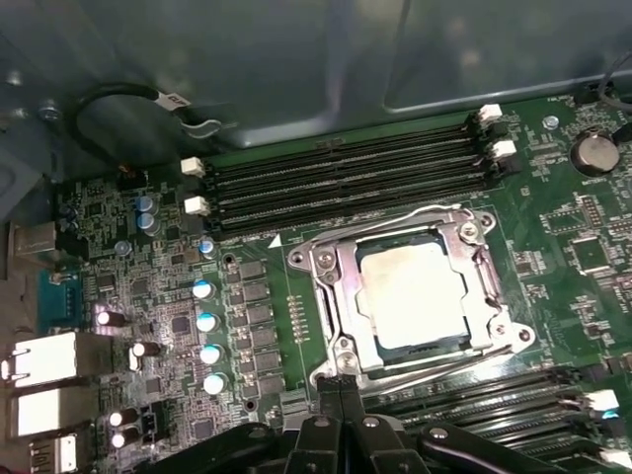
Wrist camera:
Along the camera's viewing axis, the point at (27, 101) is 0.139 m out.
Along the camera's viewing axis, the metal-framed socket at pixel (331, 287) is 0.178 m out.
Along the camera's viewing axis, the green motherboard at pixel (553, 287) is 0.183 m out.
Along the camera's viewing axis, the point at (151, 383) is 0.171 m out.
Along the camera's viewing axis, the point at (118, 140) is 0.176 m out.
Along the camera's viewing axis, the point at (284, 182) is 0.194 m out.
